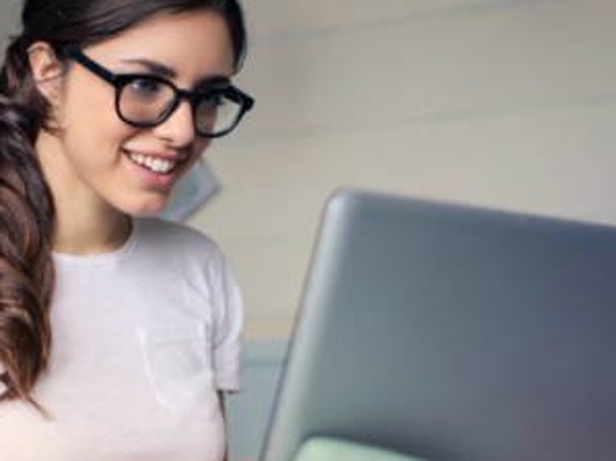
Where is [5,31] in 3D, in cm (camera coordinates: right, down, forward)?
(-89, -59, 282)

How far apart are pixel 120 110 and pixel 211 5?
7.5 inches

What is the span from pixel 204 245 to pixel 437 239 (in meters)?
0.95

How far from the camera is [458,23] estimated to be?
94.4 inches

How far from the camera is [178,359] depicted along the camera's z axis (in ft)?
4.41

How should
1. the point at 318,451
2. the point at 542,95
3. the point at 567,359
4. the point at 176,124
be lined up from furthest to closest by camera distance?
the point at 542,95
the point at 176,124
the point at 567,359
the point at 318,451

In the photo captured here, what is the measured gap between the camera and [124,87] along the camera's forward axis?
1.15m

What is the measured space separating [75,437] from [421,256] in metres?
0.71

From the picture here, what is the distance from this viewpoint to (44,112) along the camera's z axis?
4.18ft

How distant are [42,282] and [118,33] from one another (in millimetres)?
326

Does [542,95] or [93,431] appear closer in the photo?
[93,431]

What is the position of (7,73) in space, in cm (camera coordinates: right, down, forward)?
(-41, -22, 132)

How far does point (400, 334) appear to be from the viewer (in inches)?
24.0

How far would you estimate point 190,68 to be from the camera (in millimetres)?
1184

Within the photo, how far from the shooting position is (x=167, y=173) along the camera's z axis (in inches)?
48.1

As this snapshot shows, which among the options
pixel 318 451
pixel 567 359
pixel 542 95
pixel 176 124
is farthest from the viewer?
pixel 542 95

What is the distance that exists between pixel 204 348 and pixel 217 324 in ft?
0.25

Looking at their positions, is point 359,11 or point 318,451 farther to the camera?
point 359,11

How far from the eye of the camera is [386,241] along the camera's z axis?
1.92 ft

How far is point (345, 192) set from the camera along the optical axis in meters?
0.57

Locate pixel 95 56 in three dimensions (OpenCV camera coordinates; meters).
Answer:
(-0.26, -0.21, 1.18)

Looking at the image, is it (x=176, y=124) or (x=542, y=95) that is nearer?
(x=176, y=124)

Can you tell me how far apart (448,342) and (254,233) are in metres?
1.90
